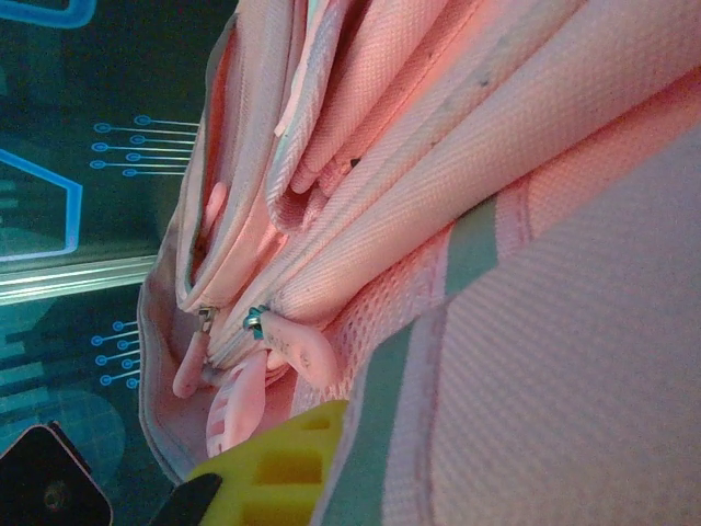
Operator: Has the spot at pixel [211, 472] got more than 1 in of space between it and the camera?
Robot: Yes.
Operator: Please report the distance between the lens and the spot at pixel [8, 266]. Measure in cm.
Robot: Around 68.9 cm.
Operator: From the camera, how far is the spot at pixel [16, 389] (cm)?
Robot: Around 68.7 cm.
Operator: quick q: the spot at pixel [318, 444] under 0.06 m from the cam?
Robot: No.
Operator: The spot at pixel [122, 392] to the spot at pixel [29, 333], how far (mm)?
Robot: Around 182 mm.
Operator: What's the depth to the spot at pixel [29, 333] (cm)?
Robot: Around 71.9 cm.
